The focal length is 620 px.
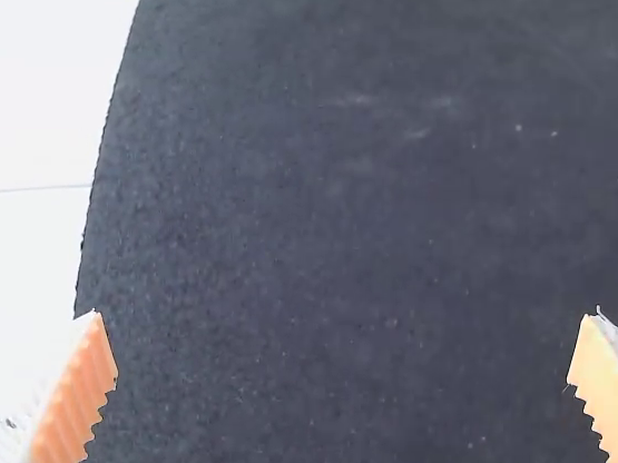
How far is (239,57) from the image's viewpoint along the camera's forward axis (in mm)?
431

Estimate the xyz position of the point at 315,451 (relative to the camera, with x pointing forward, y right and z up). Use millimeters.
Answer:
(324, 2, -123)

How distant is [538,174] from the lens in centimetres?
37.7

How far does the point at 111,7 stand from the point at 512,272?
0.394m

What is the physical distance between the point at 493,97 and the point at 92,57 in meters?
0.319

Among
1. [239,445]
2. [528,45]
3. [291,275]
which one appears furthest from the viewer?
[528,45]

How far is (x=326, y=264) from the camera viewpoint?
0.366 metres

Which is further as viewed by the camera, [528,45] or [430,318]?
[528,45]

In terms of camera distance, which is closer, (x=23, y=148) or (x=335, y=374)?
(x=335, y=374)

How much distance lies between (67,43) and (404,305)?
36.0 cm

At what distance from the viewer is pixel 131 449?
33.0 cm

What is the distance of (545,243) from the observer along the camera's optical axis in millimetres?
359

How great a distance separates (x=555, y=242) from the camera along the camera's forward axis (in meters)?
0.359

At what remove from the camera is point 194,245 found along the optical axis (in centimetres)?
37.8

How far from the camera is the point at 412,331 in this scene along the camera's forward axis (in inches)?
13.65

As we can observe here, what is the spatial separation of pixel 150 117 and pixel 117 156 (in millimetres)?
37

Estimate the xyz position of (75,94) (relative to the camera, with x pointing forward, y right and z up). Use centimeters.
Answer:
(45.1, -19.1, 11.0)

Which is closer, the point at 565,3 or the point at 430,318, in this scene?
the point at 430,318

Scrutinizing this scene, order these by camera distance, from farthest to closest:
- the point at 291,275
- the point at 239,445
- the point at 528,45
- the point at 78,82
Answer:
the point at 78,82
the point at 528,45
the point at 291,275
the point at 239,445

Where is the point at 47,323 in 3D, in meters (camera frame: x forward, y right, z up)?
(0.378, -0.180, -0.062)

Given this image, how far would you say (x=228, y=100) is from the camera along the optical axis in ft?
1.368

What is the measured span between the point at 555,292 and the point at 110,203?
29.2 centimetres

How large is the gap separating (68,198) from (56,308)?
84mm
